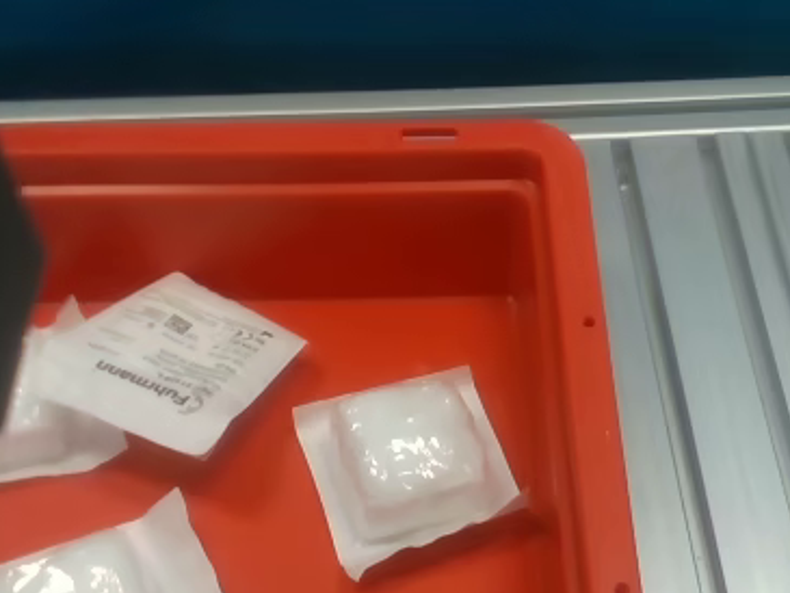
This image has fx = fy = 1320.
Query: Is the white printed bandage packet at (172,362)'s width bigger than 6 inches?
A. Yes B. No
Result: B
